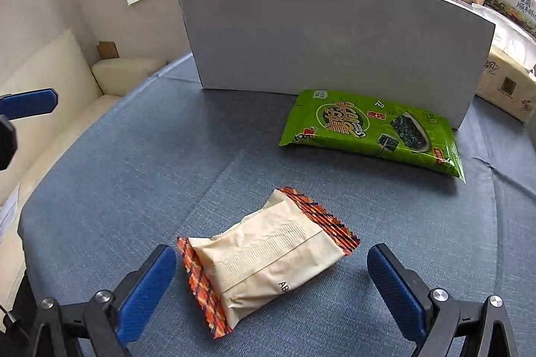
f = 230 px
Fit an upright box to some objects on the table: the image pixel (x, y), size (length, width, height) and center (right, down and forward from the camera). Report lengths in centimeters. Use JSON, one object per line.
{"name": "beige snack packet", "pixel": [277, 248], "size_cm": [8.5, 5.5, 2.1], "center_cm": [-0.3, 3.7, 11.6]}

